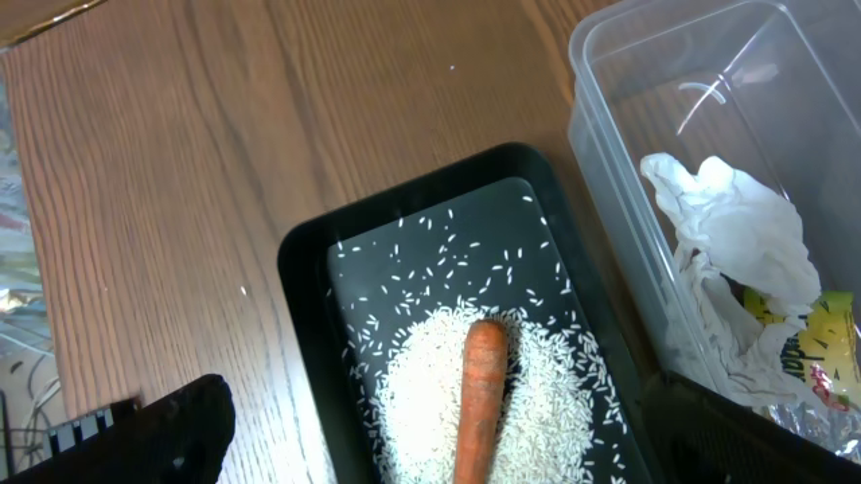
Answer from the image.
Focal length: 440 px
| the black tray at pixel (303, 269) side relative to gripper (left/right) | Left. |
| the carrot at pixel (480, 395) from gripper fingertips | 7.3 in. |
| depth of the black tray at pixel (303, 269) | 12.0 in. |
| the green-yellow packet at pixel (807, 356) left/right of gripper | Right. |
